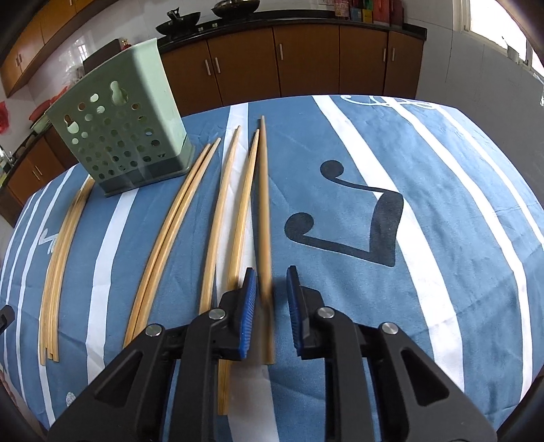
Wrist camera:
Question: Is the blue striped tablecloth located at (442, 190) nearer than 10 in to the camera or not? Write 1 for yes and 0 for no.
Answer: 1

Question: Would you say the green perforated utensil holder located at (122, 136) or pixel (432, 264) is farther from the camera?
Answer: The green perforated utensil holder located at (122, 136).

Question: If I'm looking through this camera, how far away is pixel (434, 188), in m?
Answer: 0.161 m.

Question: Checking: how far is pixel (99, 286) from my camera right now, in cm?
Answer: 13.5 cm.

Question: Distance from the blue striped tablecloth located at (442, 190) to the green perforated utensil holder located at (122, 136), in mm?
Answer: 317 mm.

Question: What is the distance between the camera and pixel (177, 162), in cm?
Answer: 19.4 cm.

